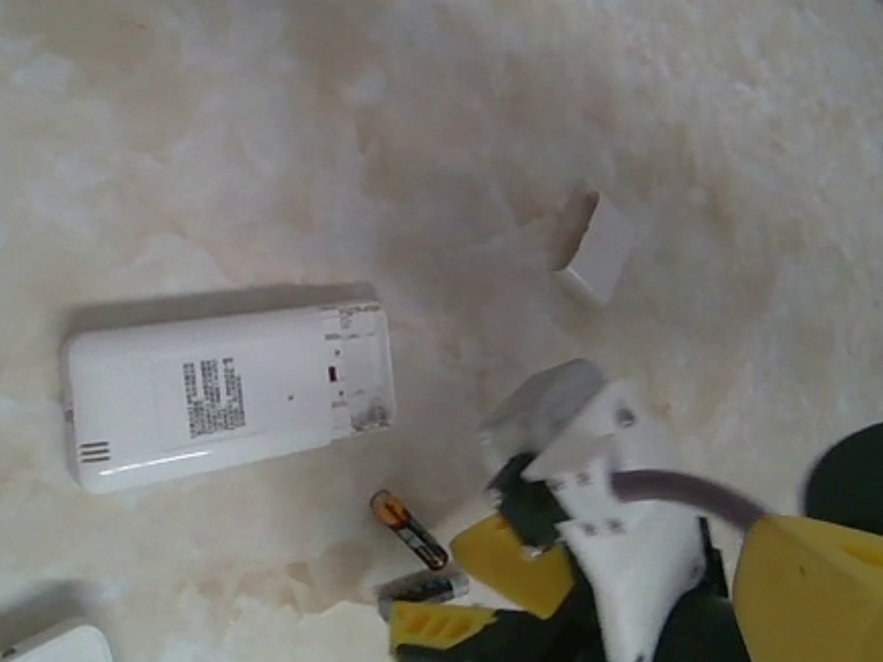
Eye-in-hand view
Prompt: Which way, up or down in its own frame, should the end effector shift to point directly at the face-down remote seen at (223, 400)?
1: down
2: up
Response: 1

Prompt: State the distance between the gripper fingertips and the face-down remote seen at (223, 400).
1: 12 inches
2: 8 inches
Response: 2

